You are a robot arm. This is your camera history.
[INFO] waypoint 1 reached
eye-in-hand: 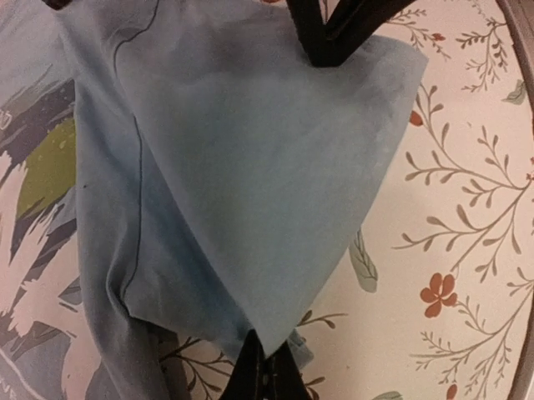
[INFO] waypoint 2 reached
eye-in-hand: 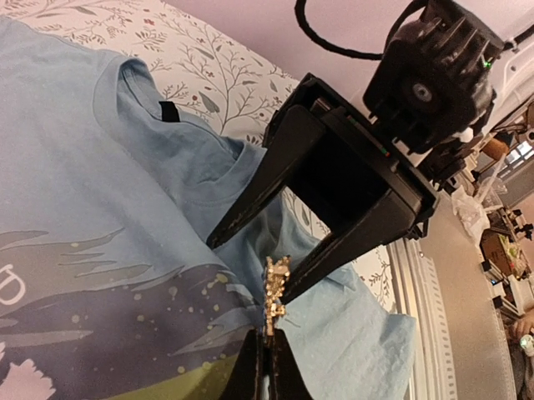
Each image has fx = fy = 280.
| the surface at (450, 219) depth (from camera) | 59 centimeters |
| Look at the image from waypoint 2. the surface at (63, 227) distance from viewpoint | 13 centimeters |
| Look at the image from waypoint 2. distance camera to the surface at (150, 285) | 14 centimeters |
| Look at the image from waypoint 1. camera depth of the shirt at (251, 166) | 12 centimeters |
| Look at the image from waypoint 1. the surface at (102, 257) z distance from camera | 12 centimeters |
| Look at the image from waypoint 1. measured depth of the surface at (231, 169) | 12 centimeters |
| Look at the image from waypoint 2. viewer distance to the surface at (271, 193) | 13 centimeters |
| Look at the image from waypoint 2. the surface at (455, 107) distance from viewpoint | 7 centimeters |
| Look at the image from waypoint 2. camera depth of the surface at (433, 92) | 7 centimeters |
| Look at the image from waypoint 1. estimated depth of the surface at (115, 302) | 11 centimeters |
